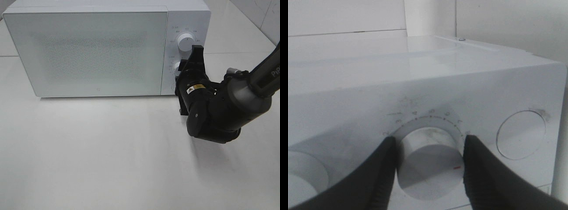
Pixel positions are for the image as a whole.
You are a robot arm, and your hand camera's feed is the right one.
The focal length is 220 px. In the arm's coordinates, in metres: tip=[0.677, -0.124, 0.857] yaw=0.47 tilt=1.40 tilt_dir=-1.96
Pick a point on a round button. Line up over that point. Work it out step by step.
Round button: at (520, 133)
Where the gripper would land: (428, 152)
Offset right in the picture ≈ -0.002 m
Offset up in the picture ≈ -0.010 m (as if seen from straight overhead; perspective puts the point's pixel above the landing spot)
Picture right, in the arm's axes = (cos(yaw), sin(yaw)) = (cos(0.47), sin(0.47)) = (0.892, 0.453)
Picture up, in the arm's axes = (-sin(yaw), cos(yaw)) = (-0.453, 0.892)
Move = offset right * picture right + offset up * picture up = -0.002 * (0.892, 0.453) + (-0.010) * (-0.453, 0.892) = (0.003, -0.010) m
Target = tip + move = (0.677, -0.124) + (0.003, -0.010) = (0.680, -0.134) m
Distance to move = sqrt(0.003^2 + (-0.010)^2) = 0.010 m
Lined up already (within 0.02 m)? 0.010 < 0.02, so yes
